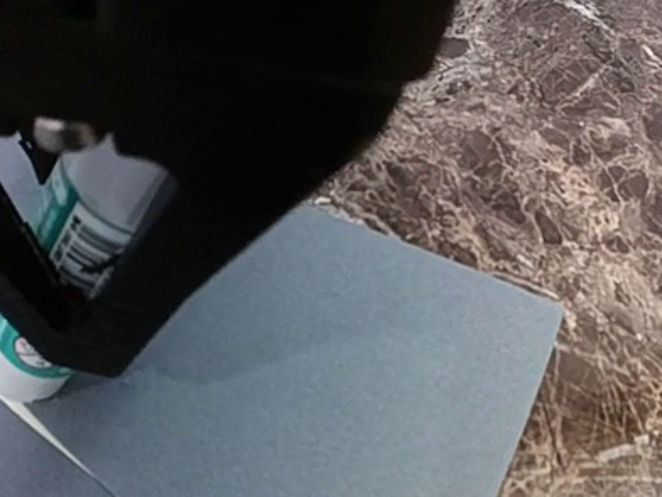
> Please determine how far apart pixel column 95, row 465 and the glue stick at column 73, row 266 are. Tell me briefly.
I get 5.4 centimeters.
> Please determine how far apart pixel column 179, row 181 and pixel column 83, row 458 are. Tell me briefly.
I get 9.0 centimeters.
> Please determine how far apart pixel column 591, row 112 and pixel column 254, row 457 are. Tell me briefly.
I get 15.3 centimeters.
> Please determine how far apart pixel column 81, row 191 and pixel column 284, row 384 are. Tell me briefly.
I get 6.6 centimeters.
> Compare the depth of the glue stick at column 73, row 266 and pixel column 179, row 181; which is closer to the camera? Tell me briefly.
The nearer one is pixel column 179, row 181.
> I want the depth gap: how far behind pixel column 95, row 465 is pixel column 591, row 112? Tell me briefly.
Looks like 7.1 centimeters.
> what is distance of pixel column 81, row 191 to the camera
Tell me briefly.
Pixel column 81, row 191 sits about 7.0 centimeters away.
